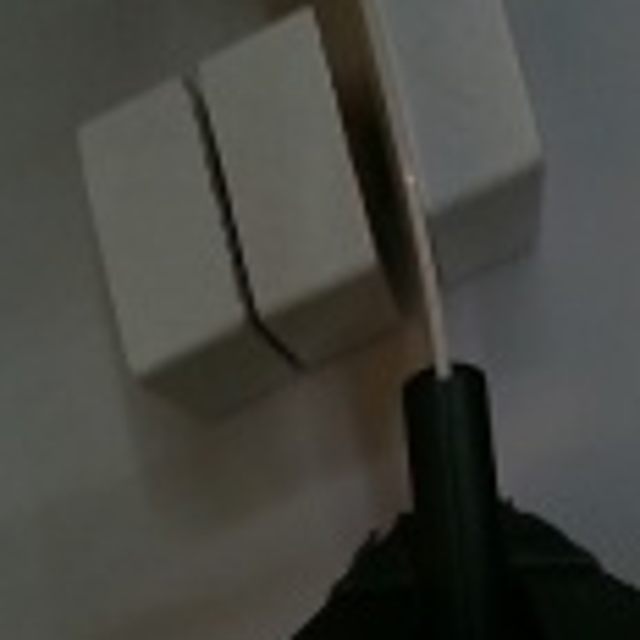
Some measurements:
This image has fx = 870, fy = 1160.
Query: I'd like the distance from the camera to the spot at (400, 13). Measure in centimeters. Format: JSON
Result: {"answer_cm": 13.8}
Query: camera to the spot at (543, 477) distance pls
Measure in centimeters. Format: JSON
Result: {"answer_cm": 15.7}
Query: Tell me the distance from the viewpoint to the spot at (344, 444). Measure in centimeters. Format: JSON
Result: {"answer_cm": 16.5}
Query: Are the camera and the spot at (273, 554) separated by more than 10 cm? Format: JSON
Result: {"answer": true}
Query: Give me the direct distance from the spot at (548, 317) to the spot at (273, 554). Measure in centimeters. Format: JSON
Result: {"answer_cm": 6.2}
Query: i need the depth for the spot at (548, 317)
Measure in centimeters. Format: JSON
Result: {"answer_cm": 16.2}
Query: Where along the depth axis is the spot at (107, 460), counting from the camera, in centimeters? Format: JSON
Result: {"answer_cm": 17.4}
